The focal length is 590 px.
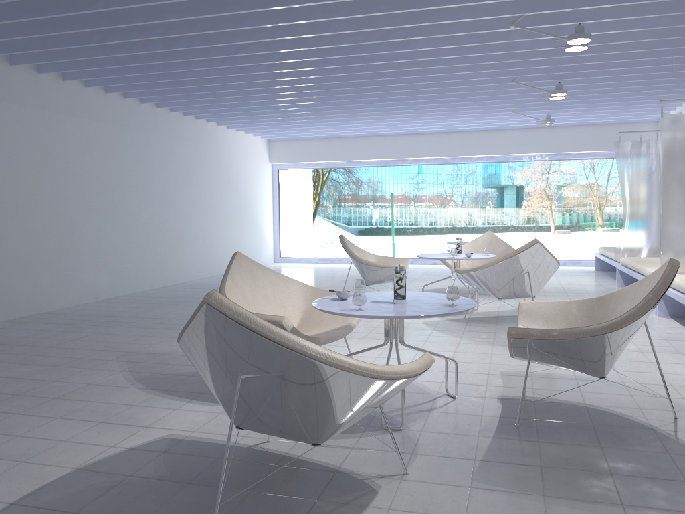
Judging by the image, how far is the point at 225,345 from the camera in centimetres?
183

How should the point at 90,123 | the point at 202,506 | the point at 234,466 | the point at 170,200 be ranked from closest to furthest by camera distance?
the point at 202,506, the point at 234,466, the point at 90,123, the point at 170,200

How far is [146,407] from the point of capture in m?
3.06

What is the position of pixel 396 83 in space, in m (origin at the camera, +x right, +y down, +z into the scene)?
(0.62, -1.99, 6.82)

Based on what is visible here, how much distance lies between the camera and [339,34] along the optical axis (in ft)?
17.0

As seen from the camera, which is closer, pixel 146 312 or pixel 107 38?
pixel 107 38

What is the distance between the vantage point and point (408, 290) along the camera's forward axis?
7590 millimetres

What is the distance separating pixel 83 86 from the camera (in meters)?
6.72

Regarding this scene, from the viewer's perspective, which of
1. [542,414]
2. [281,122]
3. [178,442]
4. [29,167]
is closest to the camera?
[178,442]

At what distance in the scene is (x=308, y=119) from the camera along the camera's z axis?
9331 millimetres

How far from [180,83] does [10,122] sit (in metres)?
1.85

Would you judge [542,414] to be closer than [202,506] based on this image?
No

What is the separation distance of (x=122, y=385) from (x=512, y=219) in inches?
402

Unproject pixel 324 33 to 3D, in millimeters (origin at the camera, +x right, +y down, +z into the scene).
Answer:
(-151, -1833, 4859)

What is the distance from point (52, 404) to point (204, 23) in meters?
3.15

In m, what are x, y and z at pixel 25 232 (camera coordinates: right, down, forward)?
(-3.18, -0.24, 5.95)

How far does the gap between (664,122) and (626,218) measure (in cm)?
244

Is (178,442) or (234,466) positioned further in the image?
(178,442)

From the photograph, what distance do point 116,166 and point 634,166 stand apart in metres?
6.46

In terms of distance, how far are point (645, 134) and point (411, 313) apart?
355 inches

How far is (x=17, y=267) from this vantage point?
586 cm

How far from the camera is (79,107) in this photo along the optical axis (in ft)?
21.9

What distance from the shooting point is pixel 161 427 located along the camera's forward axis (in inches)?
109
